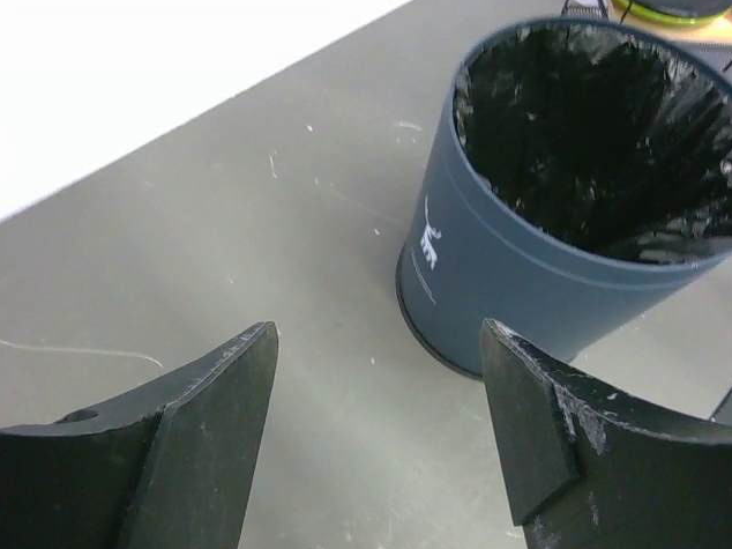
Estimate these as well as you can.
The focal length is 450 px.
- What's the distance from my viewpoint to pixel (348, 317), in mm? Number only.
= 497
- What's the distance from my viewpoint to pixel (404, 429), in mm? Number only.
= 449
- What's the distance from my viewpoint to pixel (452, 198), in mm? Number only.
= 301
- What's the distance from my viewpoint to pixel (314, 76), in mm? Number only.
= 650
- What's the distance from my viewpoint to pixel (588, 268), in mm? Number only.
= 266
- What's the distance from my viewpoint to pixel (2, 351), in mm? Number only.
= 463
